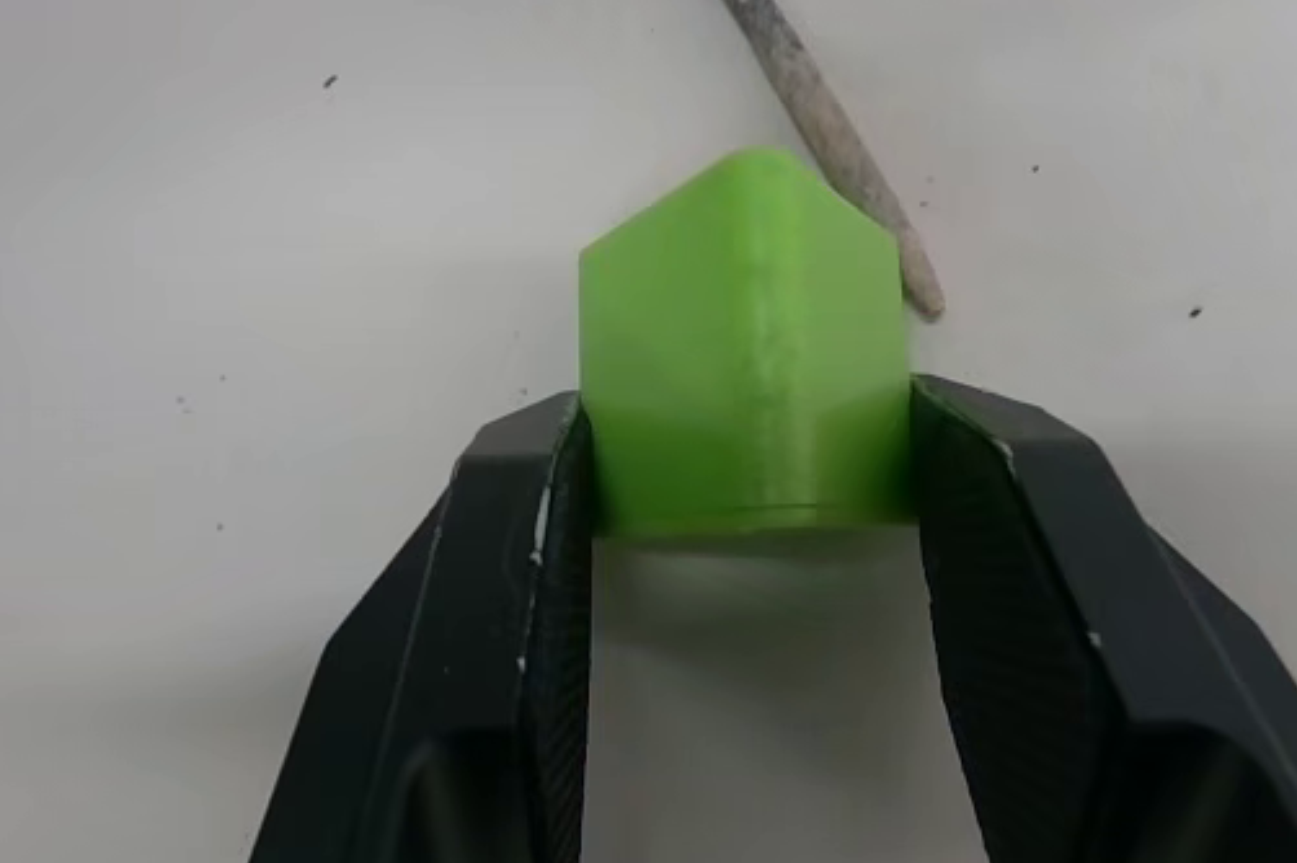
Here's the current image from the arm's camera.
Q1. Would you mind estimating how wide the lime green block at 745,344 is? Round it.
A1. Around 0.03 metres.

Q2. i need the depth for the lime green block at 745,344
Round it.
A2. Around 0.08 metres.

